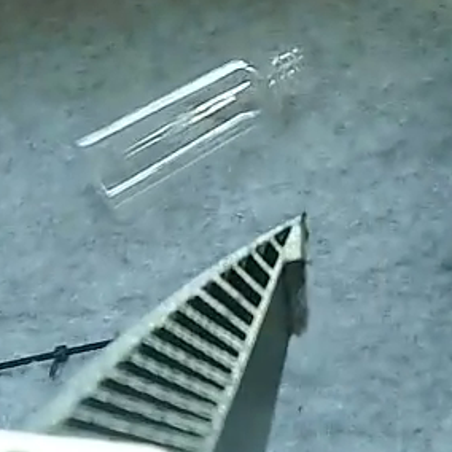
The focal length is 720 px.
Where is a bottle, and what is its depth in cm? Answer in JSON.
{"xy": [204, 115], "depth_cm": 35.3}
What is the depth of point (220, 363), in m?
0.10
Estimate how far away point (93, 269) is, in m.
0.30
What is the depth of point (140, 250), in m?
0.30
